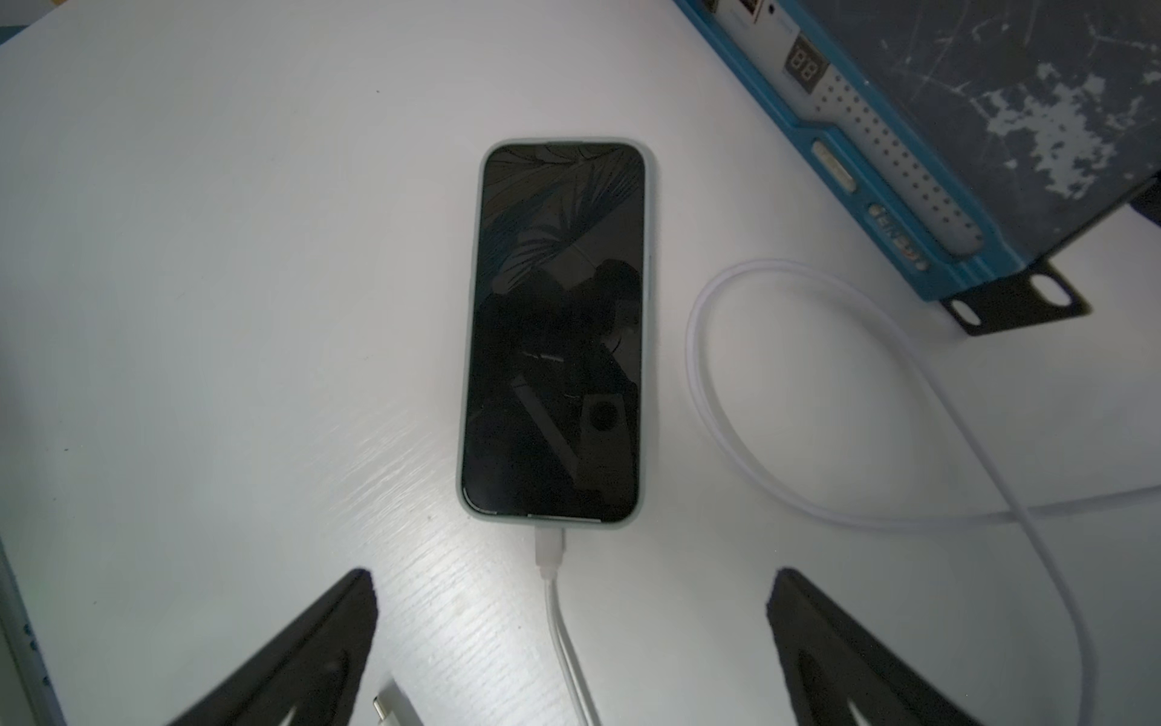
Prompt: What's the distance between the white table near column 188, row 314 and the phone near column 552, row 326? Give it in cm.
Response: 17cm

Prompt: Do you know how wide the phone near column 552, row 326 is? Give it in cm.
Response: 7cm

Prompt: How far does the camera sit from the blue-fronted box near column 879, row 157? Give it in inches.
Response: 6in

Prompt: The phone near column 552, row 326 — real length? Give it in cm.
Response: 15cm

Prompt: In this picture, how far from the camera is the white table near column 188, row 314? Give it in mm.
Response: 187mm

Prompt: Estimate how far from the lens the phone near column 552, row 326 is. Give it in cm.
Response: 17cm

